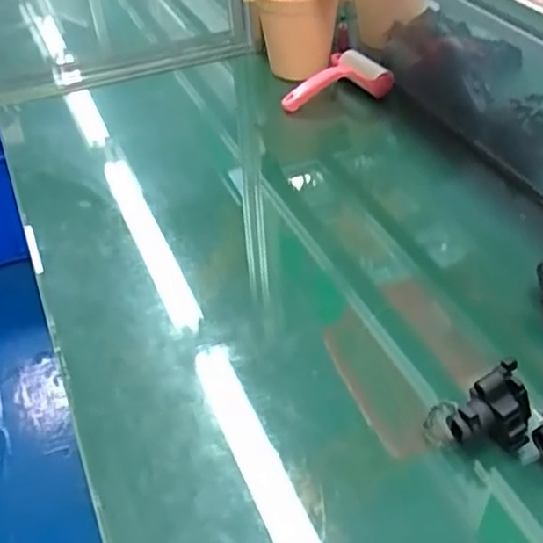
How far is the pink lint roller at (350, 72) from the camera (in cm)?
104.7
